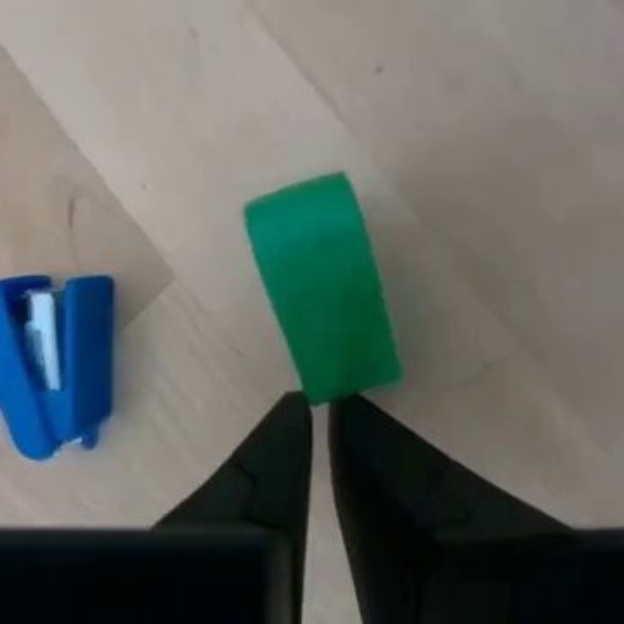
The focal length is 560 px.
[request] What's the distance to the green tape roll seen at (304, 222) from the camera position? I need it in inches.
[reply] 3.4 inches
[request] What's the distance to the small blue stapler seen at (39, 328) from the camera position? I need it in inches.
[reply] 4.6 inches
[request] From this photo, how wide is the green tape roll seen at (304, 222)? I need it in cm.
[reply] 1.7 centimeters
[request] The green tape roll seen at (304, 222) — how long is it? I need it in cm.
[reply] 3.5 centimeters
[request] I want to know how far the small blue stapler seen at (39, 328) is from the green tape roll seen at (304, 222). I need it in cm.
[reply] 6.5 centimeters
